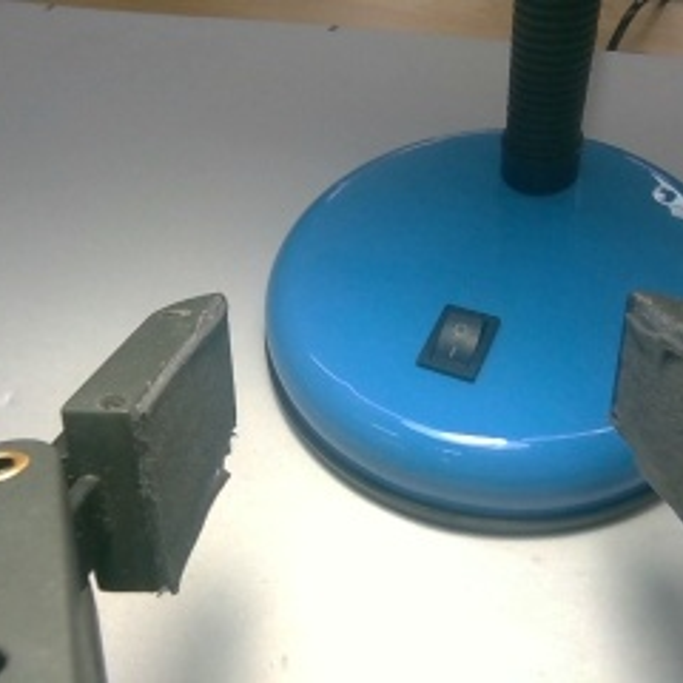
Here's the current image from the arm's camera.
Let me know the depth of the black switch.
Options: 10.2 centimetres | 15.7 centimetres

15.7 centimetres

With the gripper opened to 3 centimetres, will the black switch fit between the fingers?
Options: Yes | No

Yes

